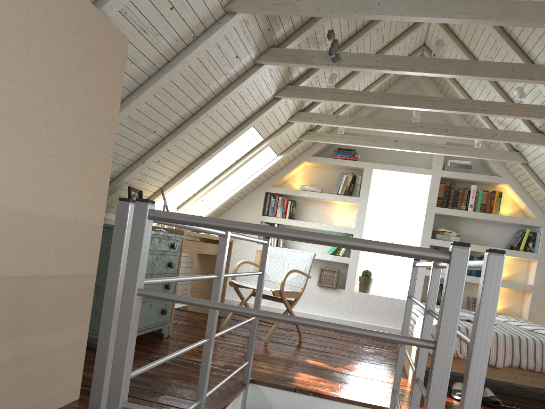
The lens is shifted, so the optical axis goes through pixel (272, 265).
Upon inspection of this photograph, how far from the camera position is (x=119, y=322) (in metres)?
1.00

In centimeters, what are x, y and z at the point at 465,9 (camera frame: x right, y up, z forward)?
(84, 111, 203)

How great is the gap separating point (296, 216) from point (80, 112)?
12.3ft

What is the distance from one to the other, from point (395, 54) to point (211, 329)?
11.4 ft

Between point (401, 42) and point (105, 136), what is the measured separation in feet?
9.83

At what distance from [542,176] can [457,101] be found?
1521 millimetres

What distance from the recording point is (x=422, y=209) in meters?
5.08

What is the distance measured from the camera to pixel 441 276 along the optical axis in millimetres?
4845

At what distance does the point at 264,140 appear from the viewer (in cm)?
410

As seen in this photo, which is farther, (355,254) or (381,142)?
(355,254)

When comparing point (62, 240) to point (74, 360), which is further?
point (74, 360)

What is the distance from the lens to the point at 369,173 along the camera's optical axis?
4.99 meters

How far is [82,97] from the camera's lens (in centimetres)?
173

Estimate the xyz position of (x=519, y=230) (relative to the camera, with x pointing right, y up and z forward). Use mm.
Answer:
(2573, 365, 4882)

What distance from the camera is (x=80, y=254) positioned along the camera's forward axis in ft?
6.12

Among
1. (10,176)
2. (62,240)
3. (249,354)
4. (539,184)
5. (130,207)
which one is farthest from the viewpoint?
(539,184)

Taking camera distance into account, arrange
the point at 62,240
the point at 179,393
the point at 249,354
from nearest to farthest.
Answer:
the point at 62,240, the point at 179,393, the point at 249,354

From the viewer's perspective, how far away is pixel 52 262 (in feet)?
5.60

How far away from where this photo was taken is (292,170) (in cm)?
516

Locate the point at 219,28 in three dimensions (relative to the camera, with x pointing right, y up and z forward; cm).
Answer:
(-26, 117, 231)

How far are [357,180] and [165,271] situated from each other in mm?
2627

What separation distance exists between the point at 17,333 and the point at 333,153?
4261mm
